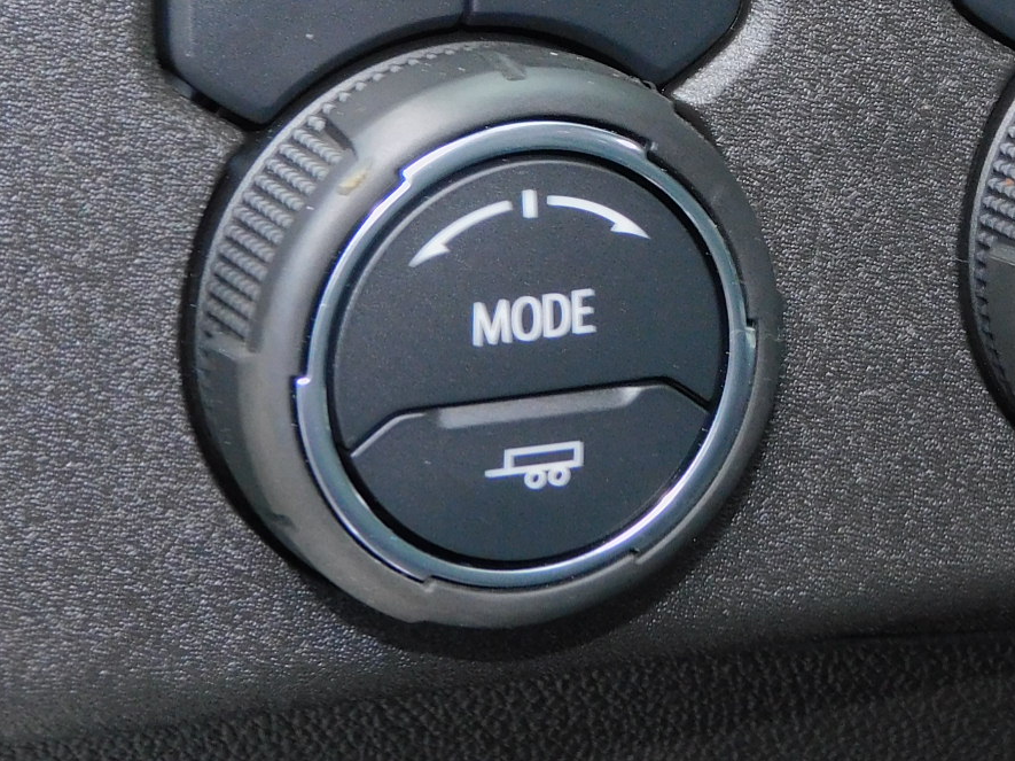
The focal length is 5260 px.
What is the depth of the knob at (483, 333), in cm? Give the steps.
Endpoints: (189, 333), (778, 333)
Physical size ~ 4.6 cm
Size in the image = 778 - 189 = 589 px
Distance from the camera = focal length * physical size / size in the image = 5260 * 4.6 / 589 = 41.1 cm
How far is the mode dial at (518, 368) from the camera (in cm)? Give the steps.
Endpoints: (188, 332), (777, 332)
Physical size ~ 4.6 cm
Size in the image = 777 - 188 = 589 px
Distance from the camera = focal length * physical size / size in the image = 5260 * 4.6 / 589 = 41.1 cm
